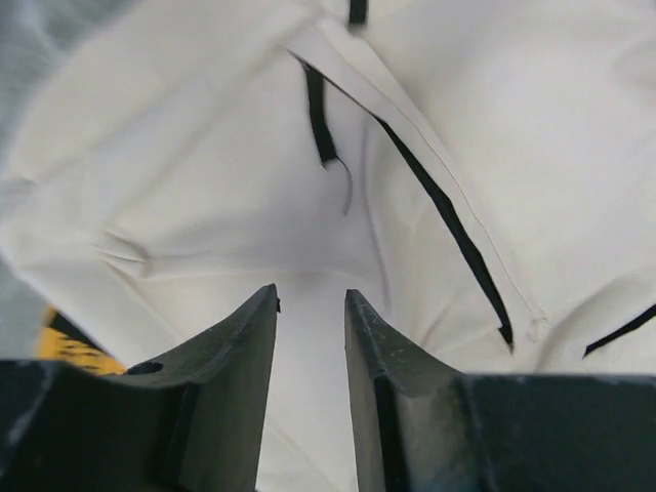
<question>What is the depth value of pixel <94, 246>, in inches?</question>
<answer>Around 8.7 inches</answer>
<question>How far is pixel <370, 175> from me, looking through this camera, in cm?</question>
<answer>Around 22.4 centimetres</answer>
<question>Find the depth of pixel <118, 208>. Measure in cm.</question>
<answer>Around 21.8 centimetres</answer>
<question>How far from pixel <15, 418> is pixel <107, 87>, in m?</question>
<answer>Around 0.248 metres</answer>
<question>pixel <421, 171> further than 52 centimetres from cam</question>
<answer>No</answer>
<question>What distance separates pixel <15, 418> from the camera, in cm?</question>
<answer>Around 3.1 centimetres</answer>
